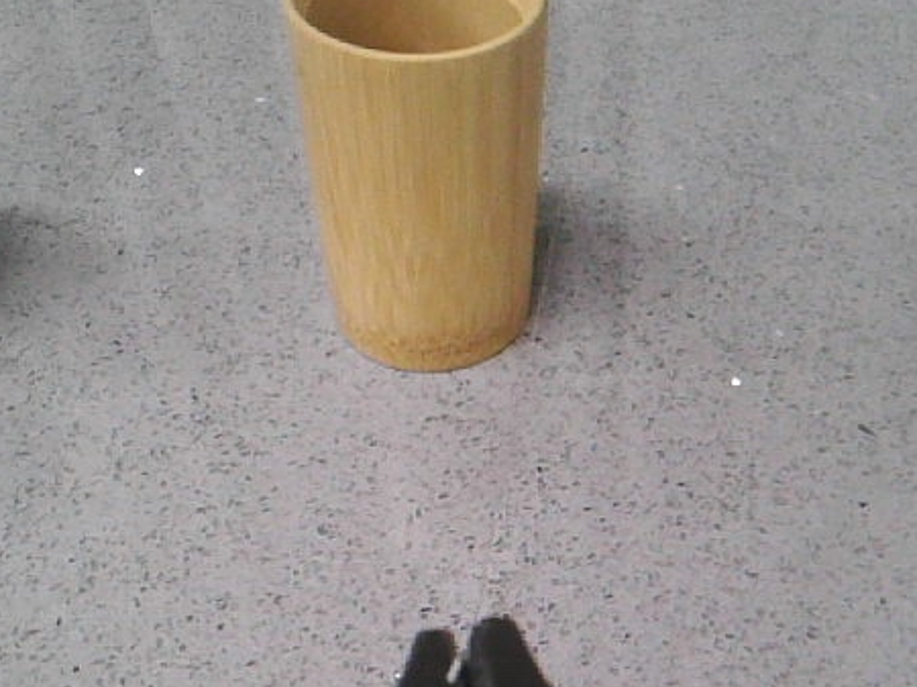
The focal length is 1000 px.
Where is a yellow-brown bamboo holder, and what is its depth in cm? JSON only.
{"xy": [406, 104], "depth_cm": 28.7}
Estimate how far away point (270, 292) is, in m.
0.404
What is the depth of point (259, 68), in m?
0.509
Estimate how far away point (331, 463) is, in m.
0.349
